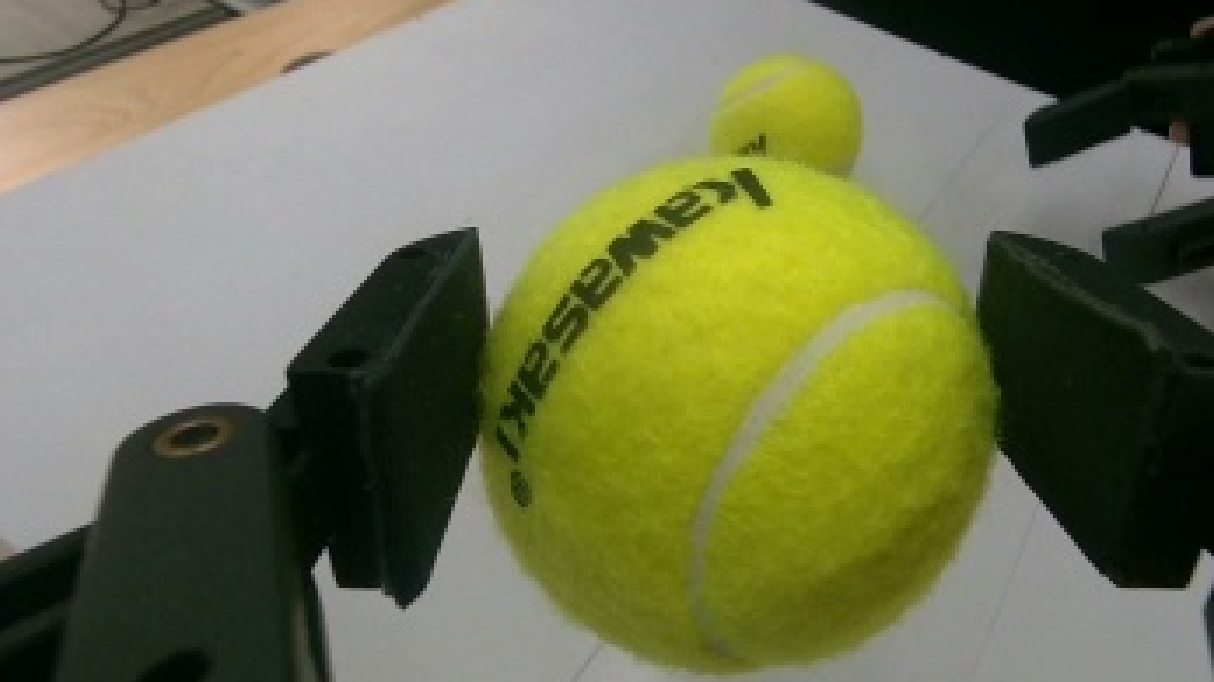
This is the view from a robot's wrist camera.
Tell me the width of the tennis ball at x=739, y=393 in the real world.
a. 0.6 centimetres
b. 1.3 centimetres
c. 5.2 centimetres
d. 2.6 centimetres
c

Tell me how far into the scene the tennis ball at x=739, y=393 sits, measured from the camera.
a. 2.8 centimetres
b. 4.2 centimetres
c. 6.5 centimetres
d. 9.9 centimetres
c

